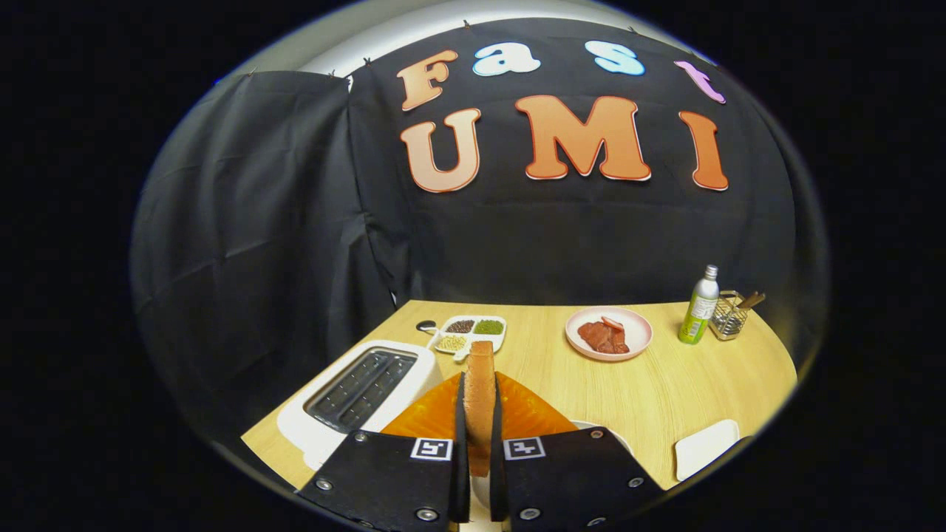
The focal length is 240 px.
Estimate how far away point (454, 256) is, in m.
0.901
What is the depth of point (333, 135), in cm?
72.2
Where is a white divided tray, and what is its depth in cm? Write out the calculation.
Pixel: (434, 344)
Endpoints: (434, 335), (505, 335)
Apparent size = 505 - 434 = 71 px
Real size ≈ 16.7 cm
Depth = focal length * real size / apparent size = 240 * 16.7 / 71 = 56.5 cm
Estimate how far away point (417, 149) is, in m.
0.769
